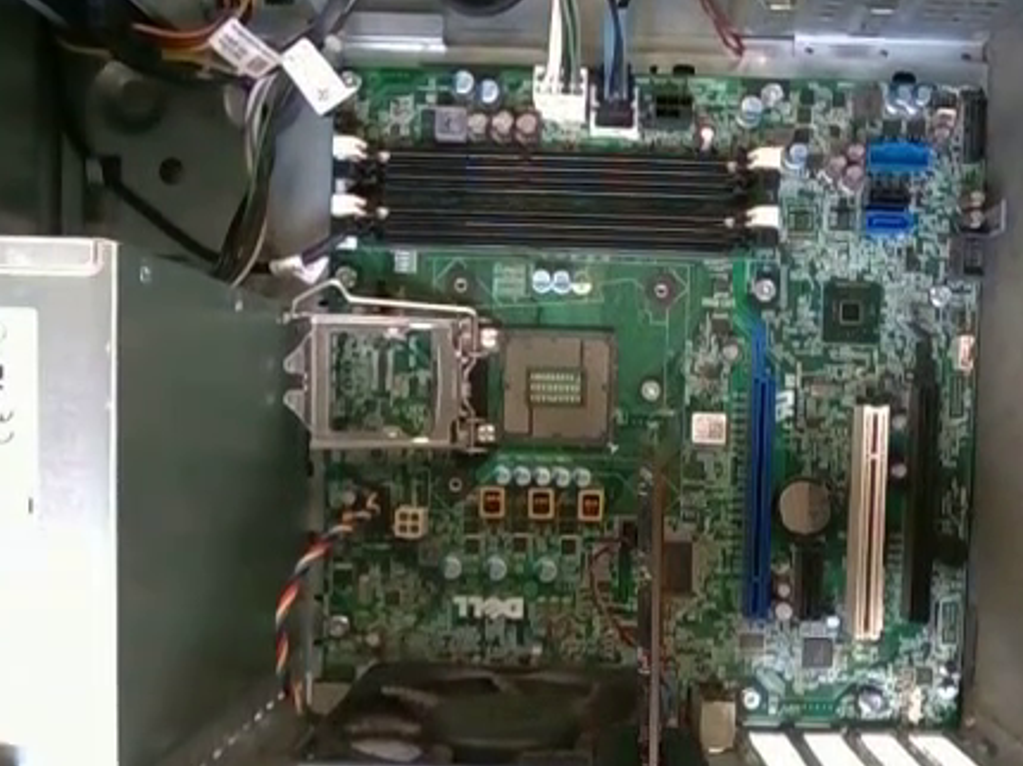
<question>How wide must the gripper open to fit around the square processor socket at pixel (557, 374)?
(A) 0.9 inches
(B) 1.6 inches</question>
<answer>B</answer>
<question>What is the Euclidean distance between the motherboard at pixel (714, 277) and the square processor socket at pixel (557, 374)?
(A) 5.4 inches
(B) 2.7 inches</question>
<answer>B</answer>
